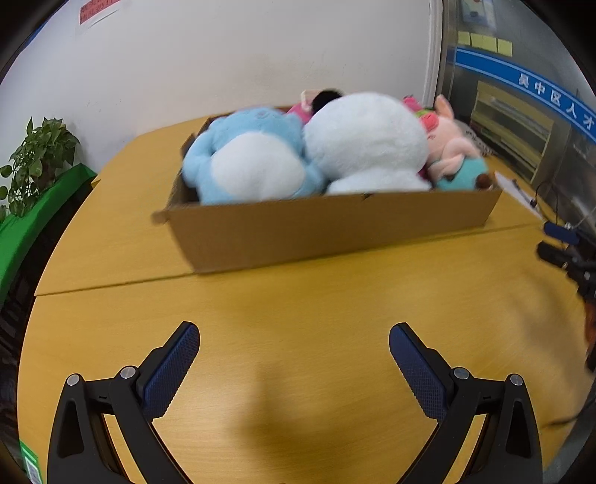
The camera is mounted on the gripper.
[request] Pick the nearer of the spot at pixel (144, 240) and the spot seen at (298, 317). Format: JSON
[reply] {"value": "spot seen at (298, 317)"}
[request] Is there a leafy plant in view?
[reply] Yes, on the left.
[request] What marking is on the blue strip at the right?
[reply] It has white Chinese characters printed on it.
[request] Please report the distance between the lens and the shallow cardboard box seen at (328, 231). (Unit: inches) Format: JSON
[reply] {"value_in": 9.2}
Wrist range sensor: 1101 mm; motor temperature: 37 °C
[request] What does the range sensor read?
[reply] 1101 mm
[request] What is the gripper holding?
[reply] The gripper isn't holding anything; its jaws are open and empty.
